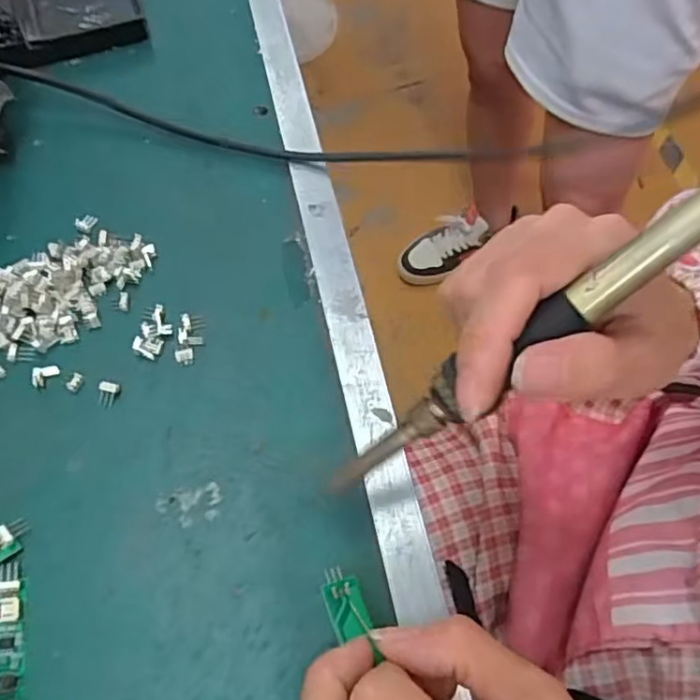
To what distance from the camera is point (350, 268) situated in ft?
1.031

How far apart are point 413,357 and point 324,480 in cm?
91.6

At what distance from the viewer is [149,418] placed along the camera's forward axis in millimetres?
280

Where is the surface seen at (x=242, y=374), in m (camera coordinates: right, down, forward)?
(-0.050, 0.011, 0.291)

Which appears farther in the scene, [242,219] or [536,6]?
[536,6]

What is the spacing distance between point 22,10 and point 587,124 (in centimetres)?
55.8

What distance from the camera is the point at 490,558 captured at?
1.284ft

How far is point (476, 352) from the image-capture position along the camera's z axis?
200 millimetres

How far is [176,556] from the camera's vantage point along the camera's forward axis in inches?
10.08

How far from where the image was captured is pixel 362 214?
1.227 metres

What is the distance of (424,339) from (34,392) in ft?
3.060

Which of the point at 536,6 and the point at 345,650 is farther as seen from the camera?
the point at 536,6

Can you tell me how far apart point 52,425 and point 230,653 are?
0.122 meters

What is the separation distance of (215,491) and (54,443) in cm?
7.4

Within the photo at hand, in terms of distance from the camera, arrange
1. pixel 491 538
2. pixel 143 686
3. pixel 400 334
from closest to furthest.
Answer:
pixel 143 686 → pixel 491 538 → pixel 400 334

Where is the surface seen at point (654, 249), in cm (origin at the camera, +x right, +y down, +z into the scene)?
(9.0, -3.0, 19.8)

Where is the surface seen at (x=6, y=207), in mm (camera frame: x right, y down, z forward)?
(-181, -74, 323)

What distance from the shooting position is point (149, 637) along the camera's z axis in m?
0.245

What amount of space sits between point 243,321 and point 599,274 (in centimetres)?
16.1

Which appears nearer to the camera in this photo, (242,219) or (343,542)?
(343,542)

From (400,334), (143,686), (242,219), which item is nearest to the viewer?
(143,686)

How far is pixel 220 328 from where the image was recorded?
299 mm

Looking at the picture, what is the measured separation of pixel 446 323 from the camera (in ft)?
3.823
